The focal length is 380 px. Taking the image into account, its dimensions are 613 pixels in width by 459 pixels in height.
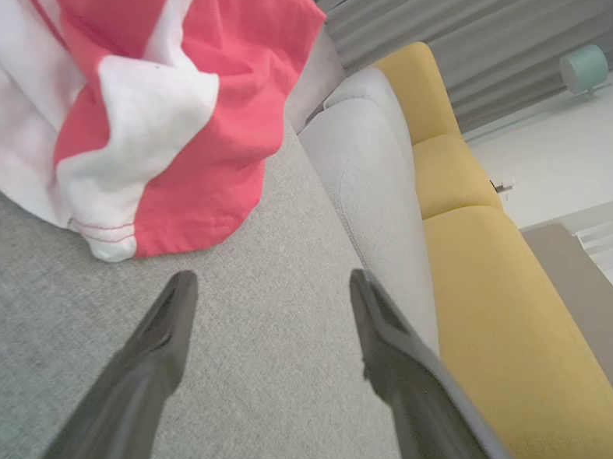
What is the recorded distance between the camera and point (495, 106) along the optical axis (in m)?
3.587

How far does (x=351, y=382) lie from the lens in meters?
0.295

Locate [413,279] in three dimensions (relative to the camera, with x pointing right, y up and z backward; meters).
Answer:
(0.230, -0.110, -0.840)

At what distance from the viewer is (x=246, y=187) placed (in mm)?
197

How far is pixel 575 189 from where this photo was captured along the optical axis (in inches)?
79.70

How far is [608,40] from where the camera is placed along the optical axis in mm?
3228

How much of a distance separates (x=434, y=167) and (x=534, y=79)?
6.331 ft

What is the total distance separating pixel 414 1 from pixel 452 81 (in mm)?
738

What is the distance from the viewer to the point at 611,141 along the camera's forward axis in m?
2.301

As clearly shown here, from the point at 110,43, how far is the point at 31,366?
108mm

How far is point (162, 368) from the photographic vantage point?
0.073m

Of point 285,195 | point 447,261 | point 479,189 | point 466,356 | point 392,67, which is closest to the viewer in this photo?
point 285,195

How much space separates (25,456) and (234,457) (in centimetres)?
9.2

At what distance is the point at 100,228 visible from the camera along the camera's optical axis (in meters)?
0.132

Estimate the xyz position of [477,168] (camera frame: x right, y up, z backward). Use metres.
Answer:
(0.899, 0.320, -2.098)

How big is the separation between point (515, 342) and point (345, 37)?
3259 millimetres

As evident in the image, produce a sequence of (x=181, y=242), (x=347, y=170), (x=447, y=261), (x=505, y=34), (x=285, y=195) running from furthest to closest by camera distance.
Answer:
(x=505, y=34)
(x=447, y=261)
(x=347, y=170)
(x=285, y=195)
(x=181, y=242)

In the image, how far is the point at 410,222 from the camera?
106.2 centimetres

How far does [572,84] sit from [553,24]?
0.647 metres

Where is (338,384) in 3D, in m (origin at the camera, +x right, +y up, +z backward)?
(0.024, -0.115, -0.275)

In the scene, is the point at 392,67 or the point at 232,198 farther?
the point at 392,67

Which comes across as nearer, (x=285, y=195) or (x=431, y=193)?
(x=285, y=195)

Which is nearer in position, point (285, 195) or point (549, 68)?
point (285, 195)
